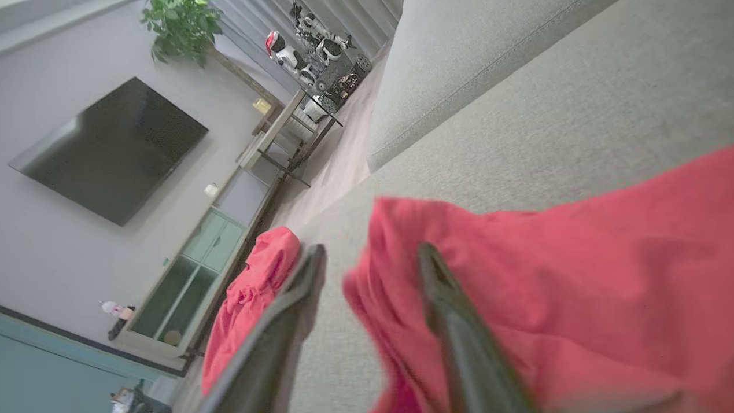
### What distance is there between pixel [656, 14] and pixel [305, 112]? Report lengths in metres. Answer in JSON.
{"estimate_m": 3.68}

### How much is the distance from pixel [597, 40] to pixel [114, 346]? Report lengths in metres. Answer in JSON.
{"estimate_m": 2.56}

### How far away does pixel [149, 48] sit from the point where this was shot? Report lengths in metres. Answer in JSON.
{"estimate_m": 2.84}

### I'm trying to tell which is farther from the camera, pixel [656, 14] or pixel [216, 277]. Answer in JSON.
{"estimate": "pixel [216, 277]"}

